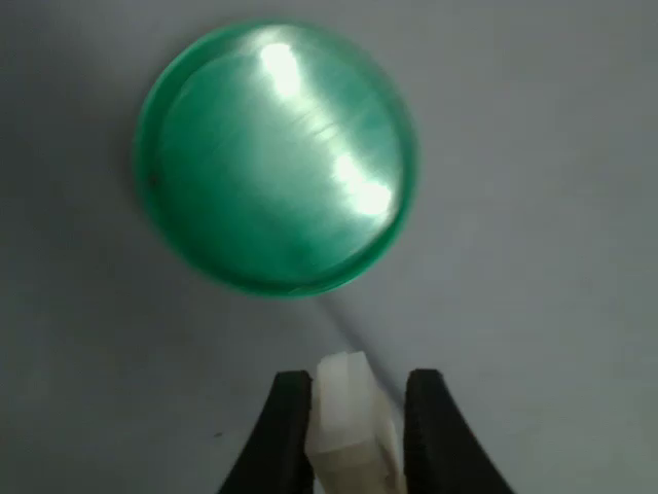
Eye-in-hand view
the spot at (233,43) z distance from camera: 19 cm
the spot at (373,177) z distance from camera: 21 cm
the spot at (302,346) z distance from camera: 22 cm
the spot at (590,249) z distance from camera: 23 cm
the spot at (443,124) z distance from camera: 21 cm
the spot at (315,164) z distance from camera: 20 cm
